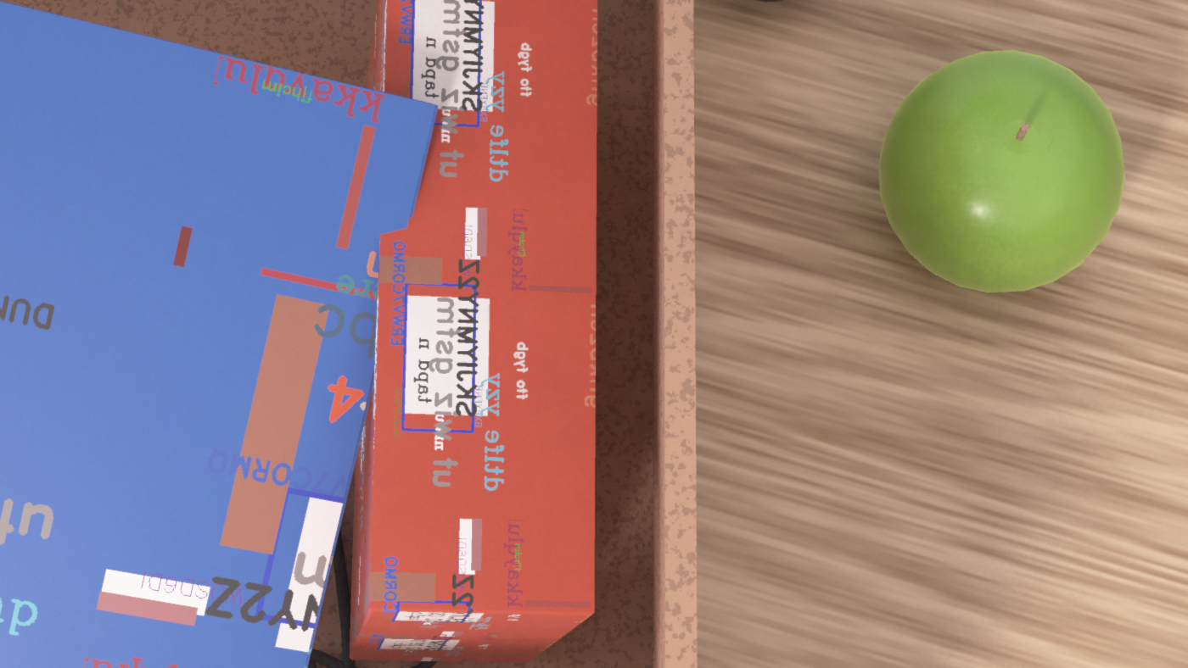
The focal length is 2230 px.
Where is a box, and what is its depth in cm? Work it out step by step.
Location: (484, 342)
Endpoints: (376, 328), (595, 332)
Size in pixels = √((595 - 376)² + (332 - 328)²) = 219 px
Real size ≈ 6.1 cm
Depth = focal length × real size / size in pixels = 2230 × 6.1 / 219 = 62.1 cm
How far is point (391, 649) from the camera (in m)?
0.704
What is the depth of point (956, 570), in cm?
75.9
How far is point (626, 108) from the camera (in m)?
0.795
